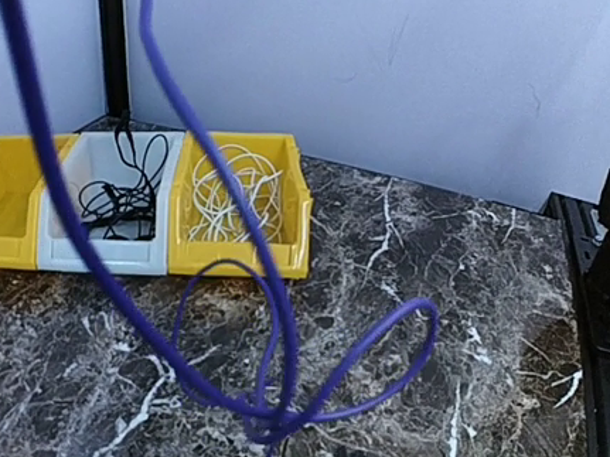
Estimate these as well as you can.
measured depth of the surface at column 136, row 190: 0.49 meters.
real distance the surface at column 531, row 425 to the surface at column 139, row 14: 0.75 meters.
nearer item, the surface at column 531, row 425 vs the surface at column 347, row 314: The surface at column 531, row 425.
